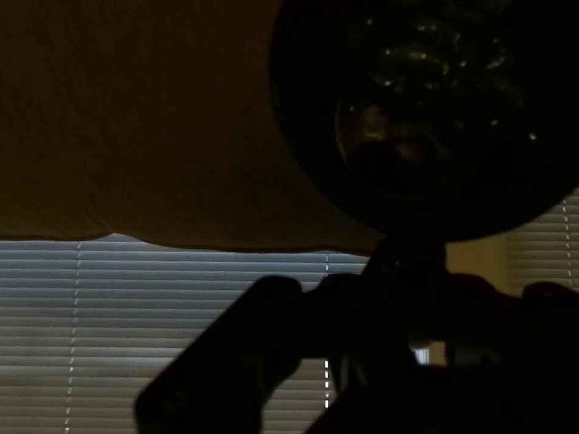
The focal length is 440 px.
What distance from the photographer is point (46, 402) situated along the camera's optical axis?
0.934m

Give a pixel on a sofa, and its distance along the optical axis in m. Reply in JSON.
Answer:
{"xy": [106, 121], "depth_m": 0.481}

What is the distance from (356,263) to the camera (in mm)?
936

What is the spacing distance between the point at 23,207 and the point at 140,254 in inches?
16.05

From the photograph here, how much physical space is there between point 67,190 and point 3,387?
0.654 metres

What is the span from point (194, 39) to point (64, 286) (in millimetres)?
714

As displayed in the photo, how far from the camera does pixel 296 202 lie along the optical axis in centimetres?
54.2

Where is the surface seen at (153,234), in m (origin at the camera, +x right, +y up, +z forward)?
(-0.170, -0.022, 0.566)

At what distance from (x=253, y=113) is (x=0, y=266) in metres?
0.786

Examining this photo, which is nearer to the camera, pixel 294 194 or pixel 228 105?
pixel 228 105

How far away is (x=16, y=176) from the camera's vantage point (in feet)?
1.739

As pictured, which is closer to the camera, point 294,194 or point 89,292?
point 294,194

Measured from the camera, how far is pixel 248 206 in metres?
0.539

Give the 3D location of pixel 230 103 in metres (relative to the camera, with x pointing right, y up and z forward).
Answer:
(-0.062, 0.119, 0.469)

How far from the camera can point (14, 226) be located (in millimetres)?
601

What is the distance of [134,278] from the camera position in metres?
0.950

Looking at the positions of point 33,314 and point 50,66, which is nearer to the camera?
point 50,66

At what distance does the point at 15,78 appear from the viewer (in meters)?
0.479
